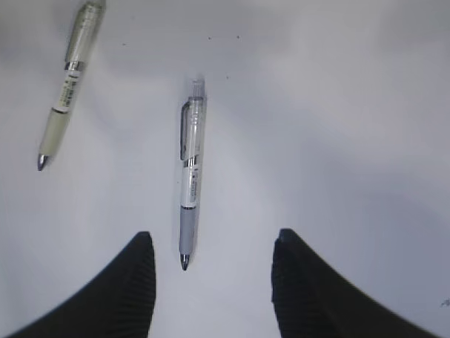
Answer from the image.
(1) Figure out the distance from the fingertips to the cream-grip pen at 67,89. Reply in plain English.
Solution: 8.4 in, roughly.
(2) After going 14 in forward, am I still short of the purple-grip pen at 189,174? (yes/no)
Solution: no
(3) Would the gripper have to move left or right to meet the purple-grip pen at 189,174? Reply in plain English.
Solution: Left, that's it.
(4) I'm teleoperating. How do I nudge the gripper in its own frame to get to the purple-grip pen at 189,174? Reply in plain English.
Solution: Shift 0.5 in left, 1.9 in down and 5.9 in forward.
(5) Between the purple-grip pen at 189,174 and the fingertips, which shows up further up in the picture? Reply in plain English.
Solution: In the picture, the purple-grip pen at 189,174 appears further up.
